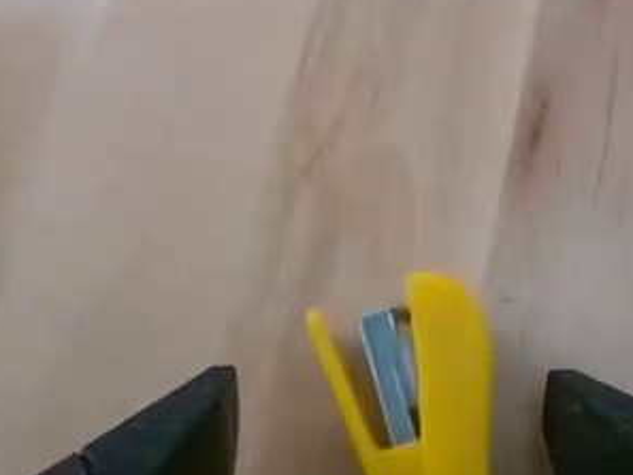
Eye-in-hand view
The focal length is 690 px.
<question>How far does the point at [94, 401] lie from the point of view of this shot? Tell me briefly.</question>
<answer>Estimated at 12.1cm.</answer>
<question>Between the point at [13, 11] and the point at [393, 286], which is nearer the lens? Answer in a sentence.</question>
<answer>The point at [393, 286] is closer to the camera.</answer>
<question>The point at [327, 77] — depth? Answer in a sentence.</question>
<answer>It's roughly 14.0cm from the lens.</answer>
